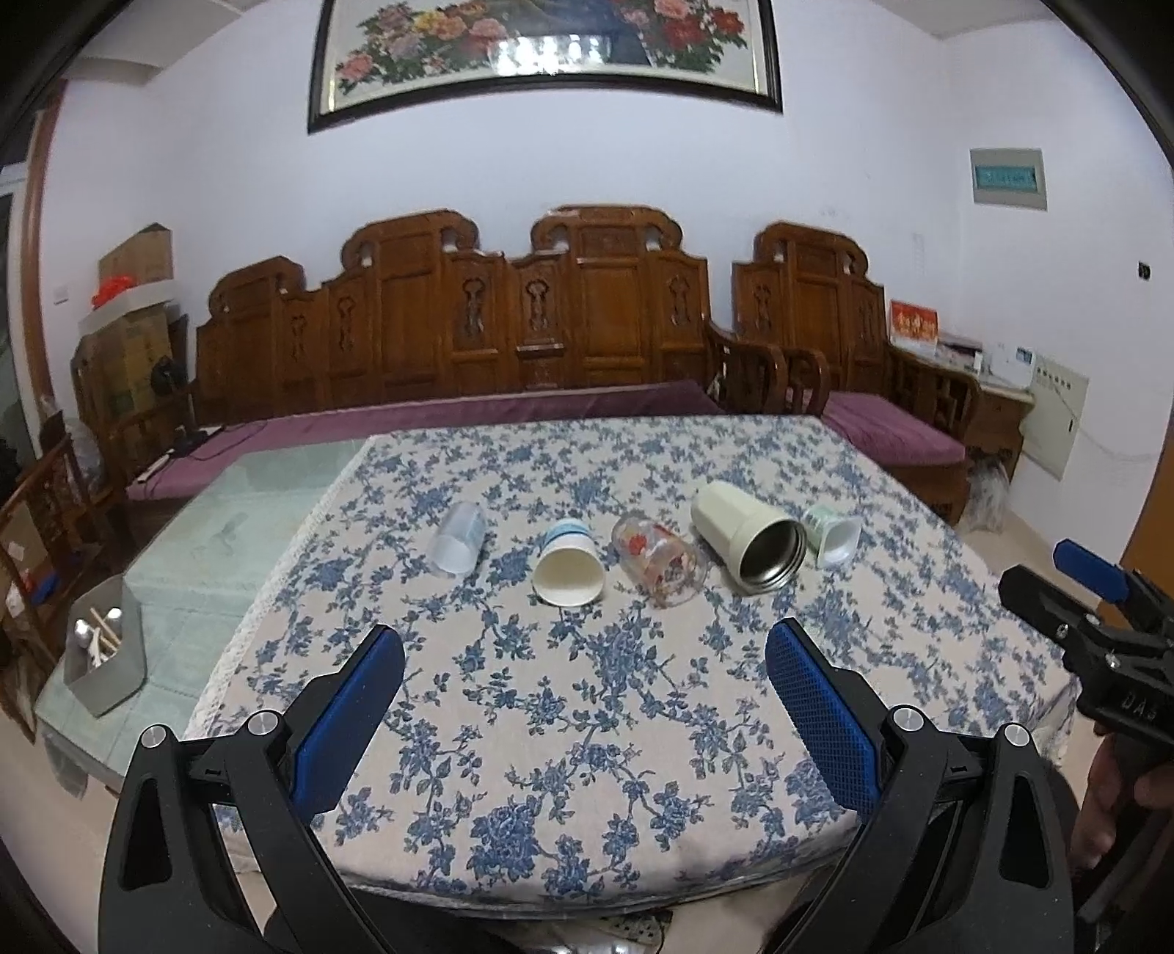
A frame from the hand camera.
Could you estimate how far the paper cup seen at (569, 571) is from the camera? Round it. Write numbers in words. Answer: seventeen inches
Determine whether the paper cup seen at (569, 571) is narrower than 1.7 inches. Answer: nope
